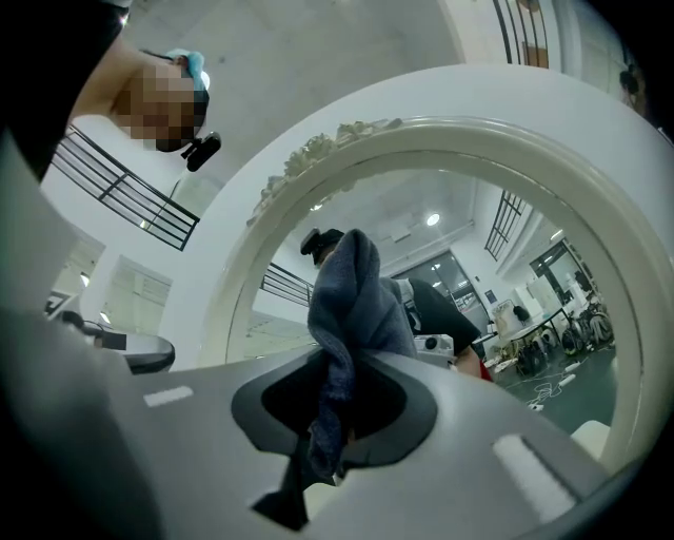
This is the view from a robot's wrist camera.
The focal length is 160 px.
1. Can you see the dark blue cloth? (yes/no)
Yes
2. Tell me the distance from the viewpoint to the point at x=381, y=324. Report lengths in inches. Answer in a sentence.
Relative to the camera, the point at x=381, y=324 sits at a depth of 4.3in.
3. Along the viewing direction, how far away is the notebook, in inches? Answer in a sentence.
I don't see any notebook in this image.
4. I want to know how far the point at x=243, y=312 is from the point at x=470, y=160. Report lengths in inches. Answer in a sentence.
The point at x=243, y=312 and the point at x=470, y=160 are 15.0in apart.
